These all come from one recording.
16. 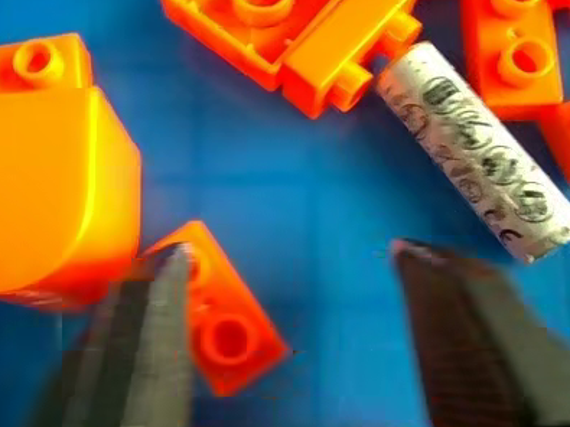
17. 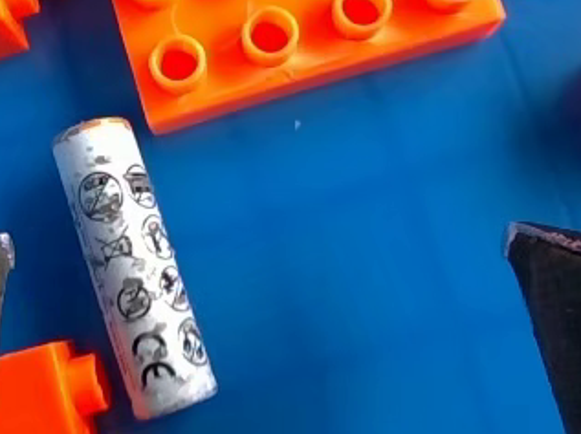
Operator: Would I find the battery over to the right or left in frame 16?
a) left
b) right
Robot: b) right
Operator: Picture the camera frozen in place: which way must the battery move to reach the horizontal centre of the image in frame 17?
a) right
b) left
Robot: a) right
